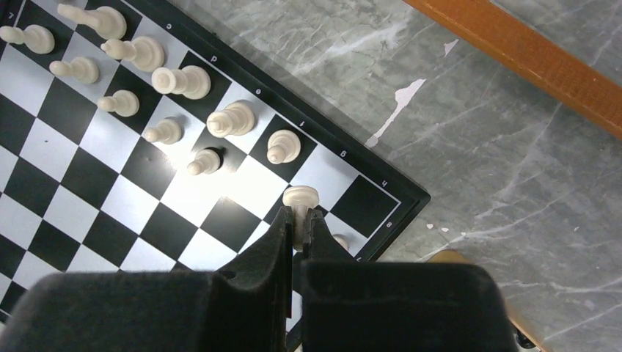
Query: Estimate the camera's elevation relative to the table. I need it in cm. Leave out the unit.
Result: 21.0
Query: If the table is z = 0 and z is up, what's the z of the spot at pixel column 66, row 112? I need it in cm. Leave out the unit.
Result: 1.7
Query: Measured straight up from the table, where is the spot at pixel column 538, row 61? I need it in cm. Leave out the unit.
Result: 2.4
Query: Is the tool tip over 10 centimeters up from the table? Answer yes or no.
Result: No.
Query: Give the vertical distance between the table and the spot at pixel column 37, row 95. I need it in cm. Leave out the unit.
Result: 1.7
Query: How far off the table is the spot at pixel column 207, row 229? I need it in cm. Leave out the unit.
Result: 1.8
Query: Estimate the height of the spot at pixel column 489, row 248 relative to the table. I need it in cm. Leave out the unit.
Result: 0.0
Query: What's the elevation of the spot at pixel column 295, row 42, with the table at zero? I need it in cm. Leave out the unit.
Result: 0.0
